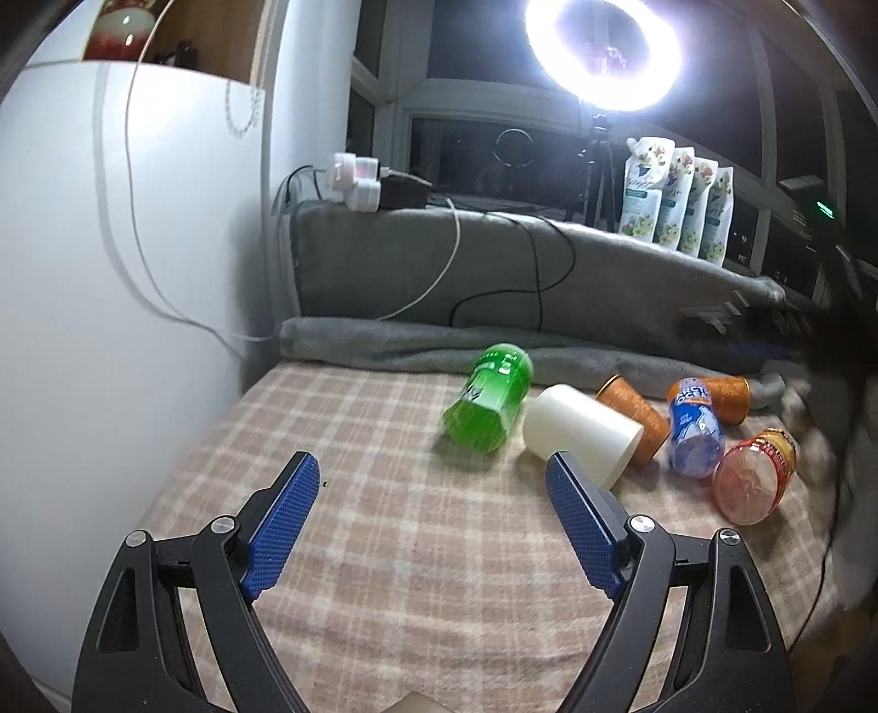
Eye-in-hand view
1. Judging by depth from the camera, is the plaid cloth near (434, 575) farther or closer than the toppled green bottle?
closer
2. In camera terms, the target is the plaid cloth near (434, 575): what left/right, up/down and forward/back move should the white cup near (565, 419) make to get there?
4.2 inches to the left, 3.7 inches down, 2.7 inches back
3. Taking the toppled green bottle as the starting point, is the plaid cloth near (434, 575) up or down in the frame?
down
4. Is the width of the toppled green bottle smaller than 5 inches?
yes
